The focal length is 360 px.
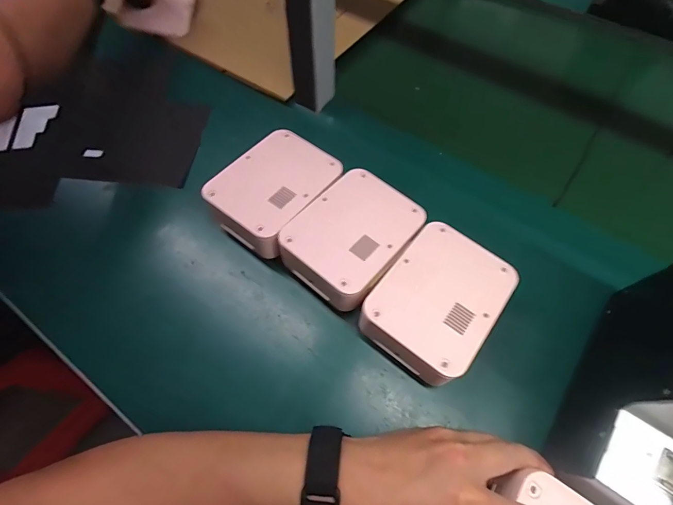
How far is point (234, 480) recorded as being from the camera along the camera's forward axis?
25.2 cm

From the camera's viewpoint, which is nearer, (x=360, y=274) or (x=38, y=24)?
(x=360, y=274)

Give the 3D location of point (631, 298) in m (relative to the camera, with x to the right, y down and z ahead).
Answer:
(0.258, 0.040, 0.318)

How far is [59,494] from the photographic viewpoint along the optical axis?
0.24 meters

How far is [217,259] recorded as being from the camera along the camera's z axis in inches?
16.04

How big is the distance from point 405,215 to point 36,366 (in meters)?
0.72

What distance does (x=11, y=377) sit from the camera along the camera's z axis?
63.5 cm

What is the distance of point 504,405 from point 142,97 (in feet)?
2.61

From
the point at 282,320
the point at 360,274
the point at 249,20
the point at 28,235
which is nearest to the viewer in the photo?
the point at 360,274

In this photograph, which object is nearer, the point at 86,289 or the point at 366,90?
the point at 366,90

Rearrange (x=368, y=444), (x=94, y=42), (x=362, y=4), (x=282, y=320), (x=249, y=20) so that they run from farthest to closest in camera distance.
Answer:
(x=249, y=20) > (x=362, y=4) > (x=94, y=42) > (x=282, y=320) > (x=368, y=444)

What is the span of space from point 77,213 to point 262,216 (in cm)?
30.2

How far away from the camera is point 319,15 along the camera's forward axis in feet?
1.27

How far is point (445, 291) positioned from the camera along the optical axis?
0.32 metres

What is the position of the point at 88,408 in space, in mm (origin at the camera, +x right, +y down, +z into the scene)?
(-568, 357, 830)

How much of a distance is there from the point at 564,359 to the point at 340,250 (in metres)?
0.26

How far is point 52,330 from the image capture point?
0.64 meters

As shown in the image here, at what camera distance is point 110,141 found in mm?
688

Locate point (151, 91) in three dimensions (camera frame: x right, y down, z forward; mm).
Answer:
(-375, -326, 735)

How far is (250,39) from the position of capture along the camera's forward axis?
2.466ft

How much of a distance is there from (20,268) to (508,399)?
2.192ft

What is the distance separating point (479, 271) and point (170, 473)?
29.7cm
